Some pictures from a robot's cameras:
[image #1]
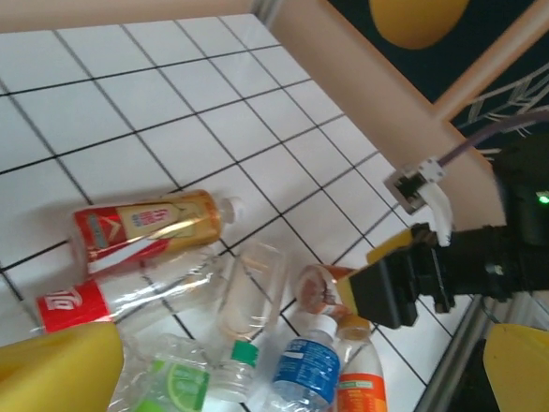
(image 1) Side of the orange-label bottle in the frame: right.
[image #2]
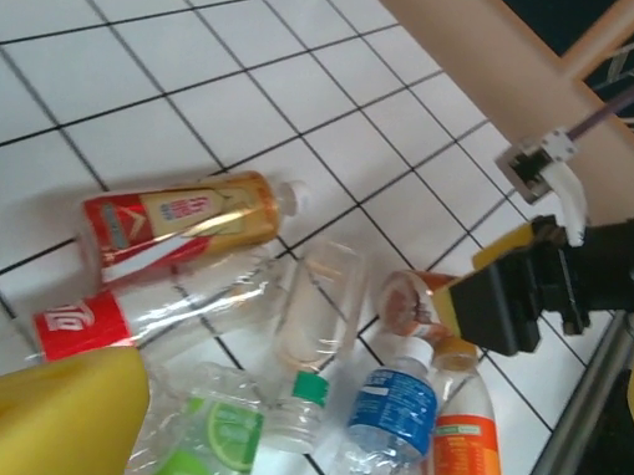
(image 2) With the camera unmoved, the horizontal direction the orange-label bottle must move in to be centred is left.
